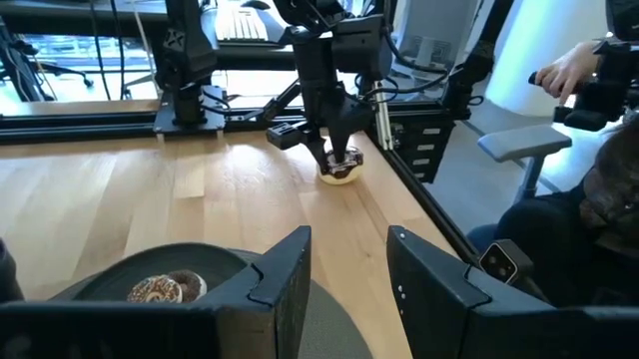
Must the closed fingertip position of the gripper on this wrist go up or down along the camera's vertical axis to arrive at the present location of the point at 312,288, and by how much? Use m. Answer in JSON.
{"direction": "down", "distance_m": 0.105}

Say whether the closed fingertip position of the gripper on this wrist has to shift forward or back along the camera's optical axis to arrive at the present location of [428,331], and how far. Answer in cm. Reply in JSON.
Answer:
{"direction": "back", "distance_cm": 3.3}

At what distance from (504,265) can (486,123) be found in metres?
2.782

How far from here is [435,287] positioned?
0.072 meters

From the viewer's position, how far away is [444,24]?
7.931 ft

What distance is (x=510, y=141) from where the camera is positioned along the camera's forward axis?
2.872ft

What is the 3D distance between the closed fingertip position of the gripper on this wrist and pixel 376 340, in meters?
0.273

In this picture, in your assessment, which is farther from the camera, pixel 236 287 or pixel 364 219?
pixel 364 219

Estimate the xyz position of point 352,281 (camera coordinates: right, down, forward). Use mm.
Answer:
(37, 120, 392)

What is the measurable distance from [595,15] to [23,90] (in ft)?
11.952

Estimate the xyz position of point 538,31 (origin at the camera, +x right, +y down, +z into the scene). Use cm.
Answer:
(180.1, -126.1, 265.9)

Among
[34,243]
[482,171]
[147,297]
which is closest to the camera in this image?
[147,297]

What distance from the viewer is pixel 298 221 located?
468 mm

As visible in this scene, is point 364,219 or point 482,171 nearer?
point 364,219

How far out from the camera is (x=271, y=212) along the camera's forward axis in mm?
478

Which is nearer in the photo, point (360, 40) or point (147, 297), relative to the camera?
point (147, 297)

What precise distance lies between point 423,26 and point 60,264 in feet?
8.671

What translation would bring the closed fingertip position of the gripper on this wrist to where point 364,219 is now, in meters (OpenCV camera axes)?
(0.054, 0.037, 0.377)

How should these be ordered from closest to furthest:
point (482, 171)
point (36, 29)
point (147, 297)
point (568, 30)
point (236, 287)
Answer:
point (236, 287)
point (147, 297)
point (36, 29)
point (482, 171)
point (568, 30)

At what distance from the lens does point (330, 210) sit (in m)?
0.493

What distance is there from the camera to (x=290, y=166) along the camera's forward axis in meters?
0.580

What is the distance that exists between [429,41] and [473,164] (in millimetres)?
1004

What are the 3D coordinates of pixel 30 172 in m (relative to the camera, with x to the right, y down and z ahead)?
(-0.456, -0.017, 0.499)

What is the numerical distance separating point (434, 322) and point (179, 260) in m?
0.359

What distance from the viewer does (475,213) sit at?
1771 mm

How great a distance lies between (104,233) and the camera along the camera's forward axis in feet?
1.362

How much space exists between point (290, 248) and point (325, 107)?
40.8cm
